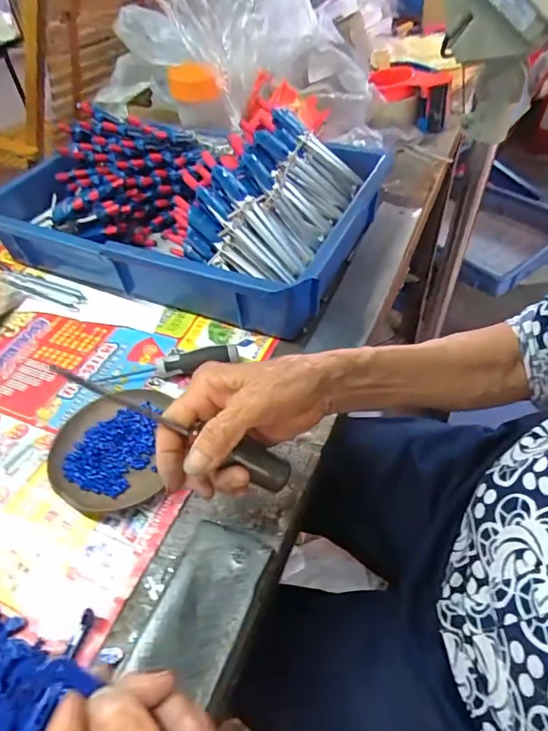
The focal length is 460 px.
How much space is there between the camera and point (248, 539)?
1.040 ft

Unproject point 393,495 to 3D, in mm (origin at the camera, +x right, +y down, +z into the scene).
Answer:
(115, 126, 442)

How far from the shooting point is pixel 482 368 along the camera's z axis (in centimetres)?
34.8

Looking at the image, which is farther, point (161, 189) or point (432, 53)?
point (432, 53)

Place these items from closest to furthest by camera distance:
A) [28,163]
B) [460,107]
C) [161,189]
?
[161,189], [460,107], [28,163]

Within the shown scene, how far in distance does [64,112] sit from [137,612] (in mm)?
1531

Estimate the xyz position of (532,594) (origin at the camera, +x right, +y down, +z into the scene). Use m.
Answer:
(0.143, 0.128, 0.254)

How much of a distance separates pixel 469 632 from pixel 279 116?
0.525 m

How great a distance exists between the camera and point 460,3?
0.568 metres

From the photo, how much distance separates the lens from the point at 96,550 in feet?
1.095

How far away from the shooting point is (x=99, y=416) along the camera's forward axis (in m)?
0.404

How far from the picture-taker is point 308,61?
700 millimetres

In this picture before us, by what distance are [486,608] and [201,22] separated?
74.4cm

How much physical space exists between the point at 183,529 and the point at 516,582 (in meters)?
0.220

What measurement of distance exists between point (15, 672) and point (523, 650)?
11.77 inches

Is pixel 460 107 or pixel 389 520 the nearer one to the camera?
pixel 389 520

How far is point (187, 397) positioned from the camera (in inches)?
11.19

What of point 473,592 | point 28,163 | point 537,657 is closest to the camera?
point 537,657

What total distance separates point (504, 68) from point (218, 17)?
0.398m

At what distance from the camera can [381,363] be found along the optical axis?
31.9cm

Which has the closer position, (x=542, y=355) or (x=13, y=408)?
(x=542, y=355)

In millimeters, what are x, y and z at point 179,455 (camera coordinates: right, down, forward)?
(-60, 57, 289)

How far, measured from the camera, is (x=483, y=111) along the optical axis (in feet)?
2.291
